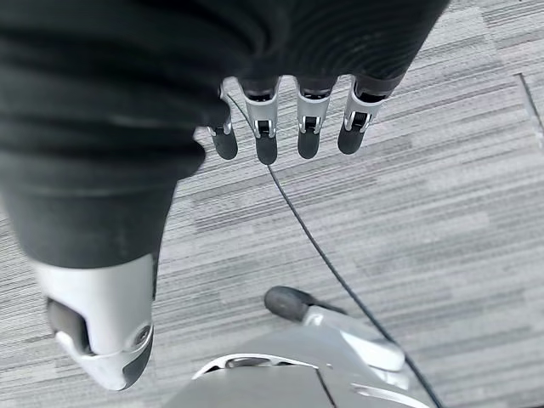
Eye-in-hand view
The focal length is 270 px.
[request] Judging from the image, how far is the surface at <316, 42> from the surface at <361, 79>? Use centimetres. No need to be exact. Answer in JSON.
[reply] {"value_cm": 5}
[request] Judging from the image, how far is the surface at <422, 312> from the surface at <241, 167>? Use centimetres. No need to be exact. Answer in JSON.
[reply] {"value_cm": 50}
[request] Judging from the image, how far is the surface at <167, 339> from the surface at <332, 241>? Use centimetres. No need to be exact. Answer in JSON.
[reply] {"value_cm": 45}
